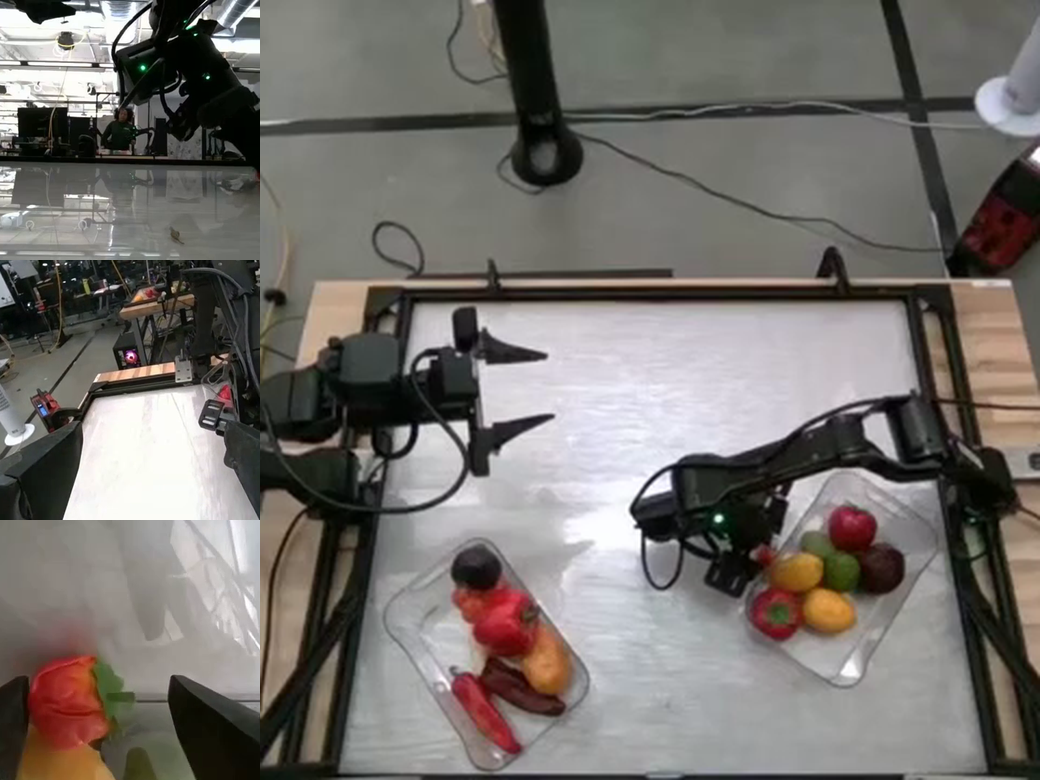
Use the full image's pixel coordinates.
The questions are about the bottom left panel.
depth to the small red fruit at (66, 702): 93 mm
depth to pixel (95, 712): 98 mm
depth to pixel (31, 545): 72 mm
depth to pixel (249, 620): 114 mm
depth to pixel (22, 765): 94 mm
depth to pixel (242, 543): 88 mm
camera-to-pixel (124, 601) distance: 93 mm
